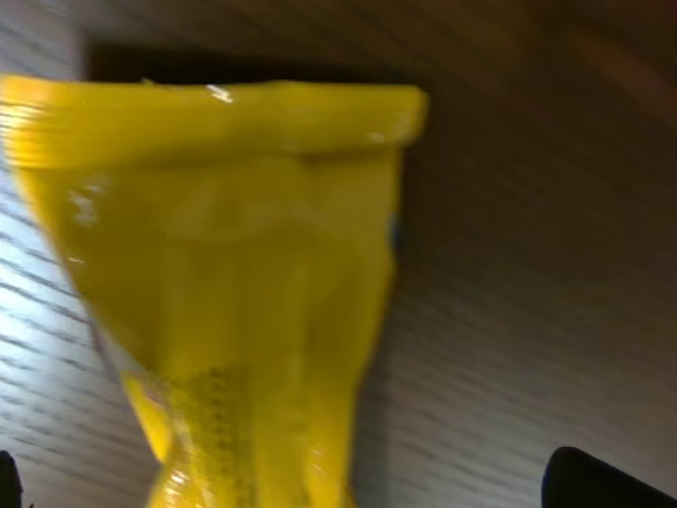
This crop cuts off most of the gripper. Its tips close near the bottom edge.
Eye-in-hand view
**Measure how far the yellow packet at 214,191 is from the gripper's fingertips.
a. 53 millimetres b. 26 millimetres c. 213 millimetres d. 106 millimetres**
a.

